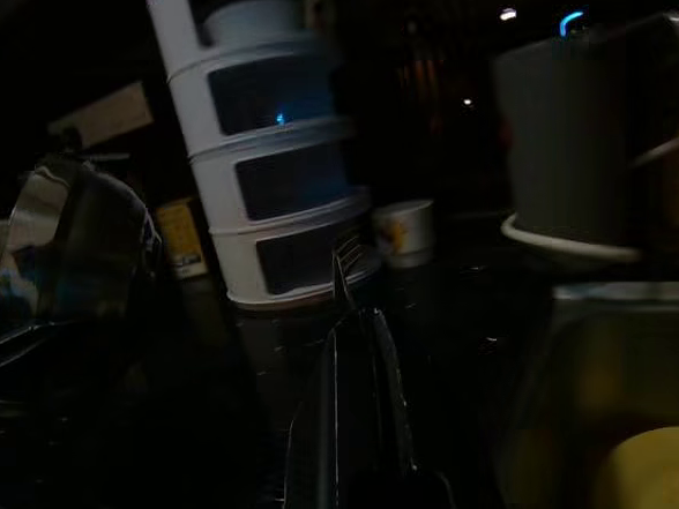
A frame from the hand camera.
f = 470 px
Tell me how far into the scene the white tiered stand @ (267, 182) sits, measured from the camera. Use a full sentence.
Looking through the camera, the white tiered stand @ (267, 182) is about 55.2 cm away.

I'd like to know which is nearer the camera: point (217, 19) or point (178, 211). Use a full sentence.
The nearer to the camera, of point (217, 19) and point (178, 211), is point (217, 19).

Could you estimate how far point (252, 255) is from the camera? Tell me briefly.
From the lens, point (252, 255) is about 55.9 cm away.

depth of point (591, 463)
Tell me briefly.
The scene depth at point (591, 463) is 43.5 cm.

